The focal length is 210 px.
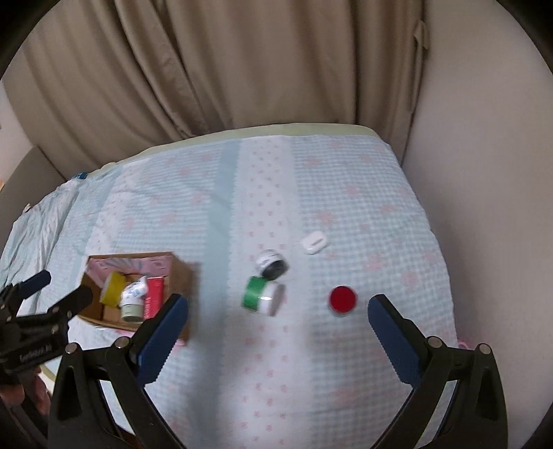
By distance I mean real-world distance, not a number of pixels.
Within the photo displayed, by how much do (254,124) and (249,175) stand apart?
0.301 meters

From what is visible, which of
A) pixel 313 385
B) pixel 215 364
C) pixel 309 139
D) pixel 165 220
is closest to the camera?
pixel 313 385

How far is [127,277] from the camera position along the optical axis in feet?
1.347

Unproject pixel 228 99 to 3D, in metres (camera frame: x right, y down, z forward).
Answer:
(-0.170, -0.472, 0.625)

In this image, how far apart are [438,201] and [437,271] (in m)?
0.329

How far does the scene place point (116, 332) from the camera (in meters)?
0.351

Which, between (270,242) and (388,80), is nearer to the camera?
(270,242)

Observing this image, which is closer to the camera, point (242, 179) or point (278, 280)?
point (278, 280)

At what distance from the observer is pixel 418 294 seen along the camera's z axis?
0.337 m

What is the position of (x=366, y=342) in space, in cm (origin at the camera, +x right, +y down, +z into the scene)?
(15.6, 19.1, 31.0)

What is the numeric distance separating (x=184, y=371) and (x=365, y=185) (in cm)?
58.5

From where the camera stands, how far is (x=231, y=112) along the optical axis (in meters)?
0.678

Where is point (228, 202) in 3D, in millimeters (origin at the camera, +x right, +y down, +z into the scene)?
(-120, -77, 512)

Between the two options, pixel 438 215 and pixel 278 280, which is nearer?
pixel 278 280

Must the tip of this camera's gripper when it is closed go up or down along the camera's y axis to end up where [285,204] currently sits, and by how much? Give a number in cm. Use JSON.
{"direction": "up", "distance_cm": 10.2}

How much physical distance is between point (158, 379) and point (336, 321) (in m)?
0.372

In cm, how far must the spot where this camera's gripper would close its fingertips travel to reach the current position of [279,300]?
26.2

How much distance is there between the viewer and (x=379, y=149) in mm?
565

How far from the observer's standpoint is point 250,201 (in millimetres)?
505

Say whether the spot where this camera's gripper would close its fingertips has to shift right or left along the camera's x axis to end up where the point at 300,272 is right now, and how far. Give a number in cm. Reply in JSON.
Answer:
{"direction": "right", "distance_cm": 4.3}

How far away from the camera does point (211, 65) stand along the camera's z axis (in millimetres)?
512

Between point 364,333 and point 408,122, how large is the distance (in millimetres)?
746

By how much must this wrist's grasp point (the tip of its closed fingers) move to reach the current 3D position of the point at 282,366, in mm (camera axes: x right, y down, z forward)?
(7, 190, 180)

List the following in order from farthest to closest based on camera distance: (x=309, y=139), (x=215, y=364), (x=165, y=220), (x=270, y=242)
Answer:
1. (x=309, y=139)
2. (x=165, y=220)
3. (x=270, y=242)
4. (x=215, y=364)

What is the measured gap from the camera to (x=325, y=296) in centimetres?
36.8

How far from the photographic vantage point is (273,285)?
0.349 m

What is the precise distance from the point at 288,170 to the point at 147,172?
0.508 meters
